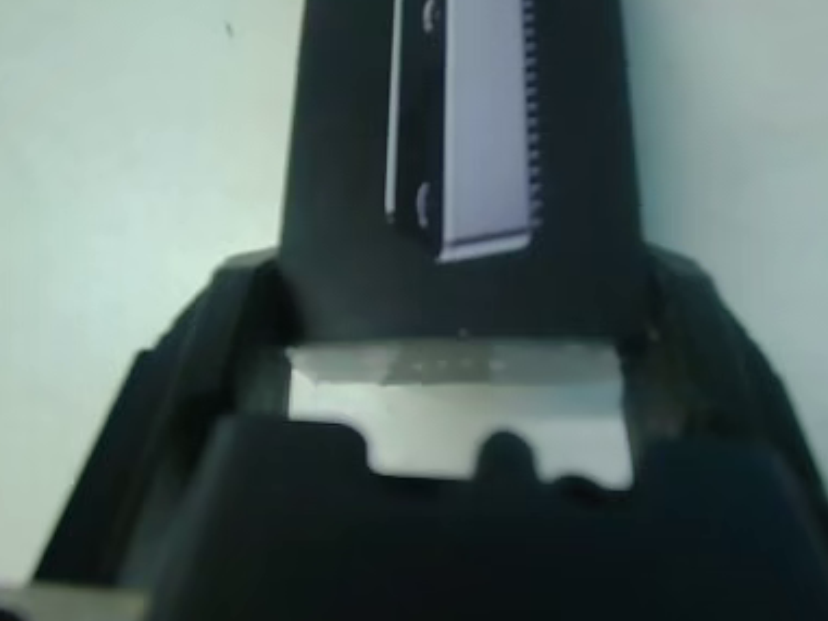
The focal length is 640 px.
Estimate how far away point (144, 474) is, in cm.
6.7
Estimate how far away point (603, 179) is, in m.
0.11
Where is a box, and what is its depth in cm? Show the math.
Position in the image: (463, 203)
Edge pixels: (297, 96), (624, 63)
Apparent span = √((624 - 297)² + (96 - 63)²) = 329 px
Physical span ≈ 5.8 cm
Depth = focal length · physical span / apparent span = 640 · 5.8 / 329 = 11.3 cm
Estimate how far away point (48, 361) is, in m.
0.17
